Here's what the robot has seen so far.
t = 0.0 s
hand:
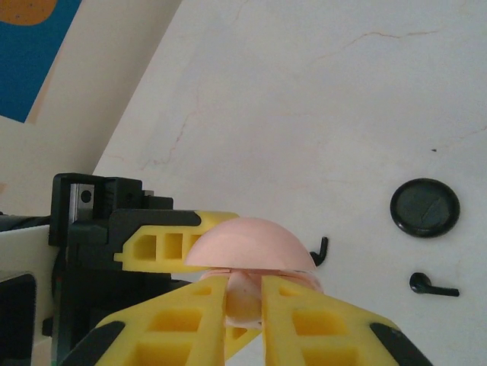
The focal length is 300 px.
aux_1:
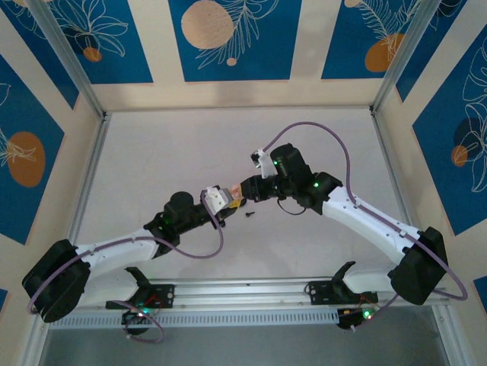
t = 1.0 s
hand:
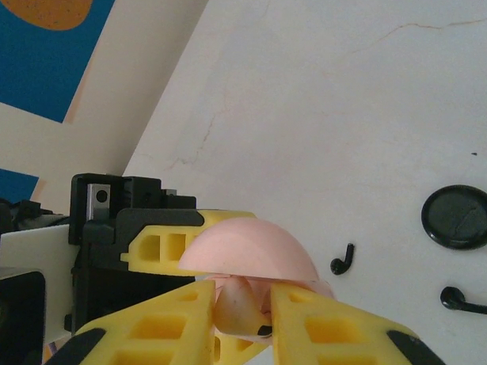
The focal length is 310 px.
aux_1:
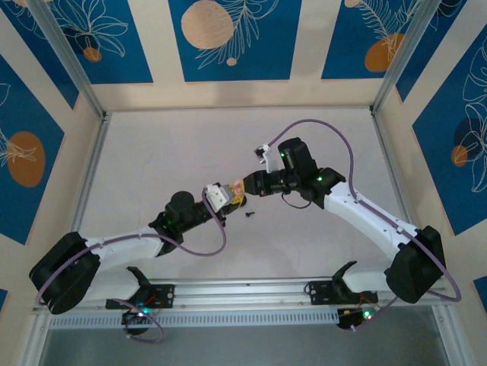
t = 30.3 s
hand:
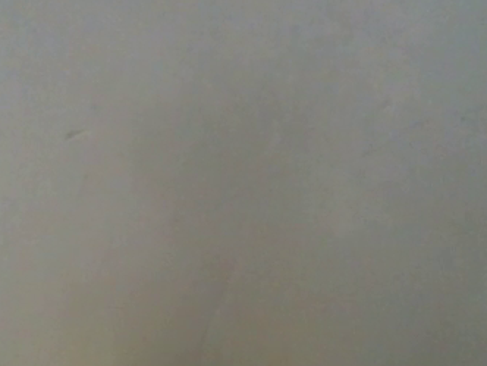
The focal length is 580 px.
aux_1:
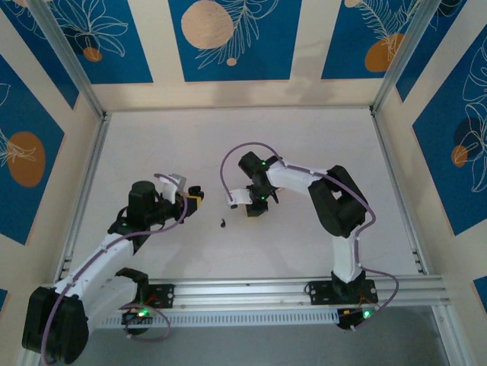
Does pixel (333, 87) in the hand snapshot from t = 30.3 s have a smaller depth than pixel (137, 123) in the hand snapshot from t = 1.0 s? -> yes
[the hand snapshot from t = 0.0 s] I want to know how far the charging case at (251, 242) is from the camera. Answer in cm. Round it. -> around 10 cm
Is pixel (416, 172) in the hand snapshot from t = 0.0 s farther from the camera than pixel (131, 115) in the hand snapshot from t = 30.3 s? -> yes
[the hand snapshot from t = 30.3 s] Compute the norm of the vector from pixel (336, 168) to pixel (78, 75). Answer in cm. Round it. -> around 4 cm
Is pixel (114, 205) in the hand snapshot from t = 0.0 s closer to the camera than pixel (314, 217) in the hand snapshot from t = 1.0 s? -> yes
